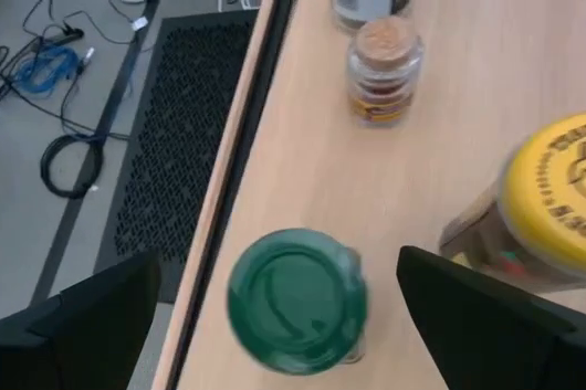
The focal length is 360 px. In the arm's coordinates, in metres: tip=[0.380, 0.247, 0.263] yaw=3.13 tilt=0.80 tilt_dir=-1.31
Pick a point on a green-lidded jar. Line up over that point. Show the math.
Green-lidded jar: pixel (299, 298)
Where the gripper would land: (287, 267)
Gap right in the picture ≈ 0.003 m
Gap up in the picture ≈ -0.009 m
Picture right, in the arm's axes = (cos(yaw), sin(yaw)) = (cos(3.13), sin(3.13)) = (-1.000, 0.012)
Picture up, in the arm's axes = (-sin(yaw), cos(yaw)) = (-0.012, -1.000)
Move = gap right × picture right + gap up × picture up = 0.003 × (-1.000, 0.012) + (-0.009) × (-0.012, -1.000) = (-0.003, 0.009) m
New position = tip + move = (0.380, 0.247) + (-0.003, 0.009) = (0.377, 0.256) m
Distance to move = √((-0.003)² + 0.009²) = 0.009 m
Lined up already (within 0.02 m)? 0.009 < 0.02, so yes
